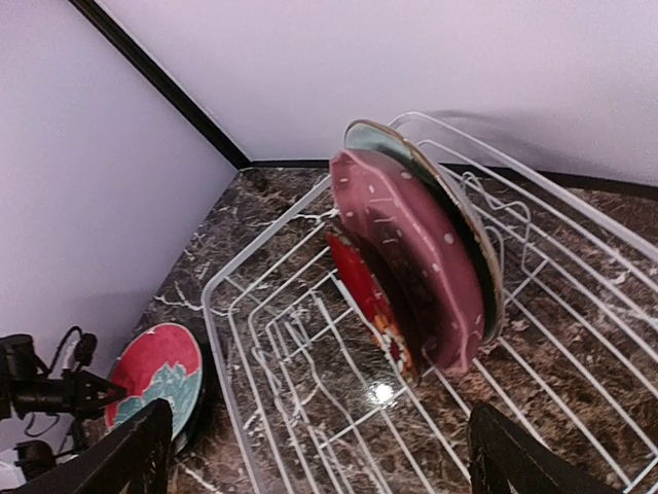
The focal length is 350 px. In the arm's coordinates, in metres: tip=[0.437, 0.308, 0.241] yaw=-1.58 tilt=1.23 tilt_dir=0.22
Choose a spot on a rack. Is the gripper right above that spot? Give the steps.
Rack: pixel (327, 419)
Where the gripper would land: (465, 462)
Error right in the image ≈ -0.134 m
Error up in the image ≈ 0.065 m
Image right, in the arm's axes = (cos(yaw), sin(yaw)) = (cos(-1.58), sin(-1.58)) = (-0.009, -1.000)
Image up, in the arm's axes = (-sin(yaw), cos(yaw)) = (1.000, -0.009)
Move = error right × image right + error up × image up = -0.134 × (-0.009, -1.000) + 0.065 × (1.000, -0.009) = (0.066, 0.133) m
Goal = tip + move = (0.437, 0.308) + (0.066, 0.133) = (0.503, 0.441) m
Distance to move = √(0.066² + 0.133²) = 0.148 m
Lined up (within 0.02 m)? 0.148 ≥ 0.02, so no
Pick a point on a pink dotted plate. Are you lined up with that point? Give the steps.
Pink dotted plate: pixel (368, 200)
Where the gripper would land: (465, 462)
Error right in the image ≈ -0.012 m
Error up in the image ≈ 0.196 m
Image right, in the arm's axes = (cos(yaw), sin(yaw)) = (cos(-1.58), sin(-1.58)) = (-0.009, -1.000)
Image up, in the arm's axes = (-sin(yaw), cos(yaw)) = (1.000, -0.009)
Move = error right × image right + error up × image up = -0.012 × (-0.009, -1.000) + 0.196 × (1.000, -0.009) = (0.196, 0.010) m
Goal = tip + move = (0.437, 0.308) + (0.196, 0.010) = (0.633, 0.318) m
Distance to move = √(0.196² + 0.010²) = 0.196 m
Lined up (within 0.02 m)? 0.196 ≥ 0.02, so no
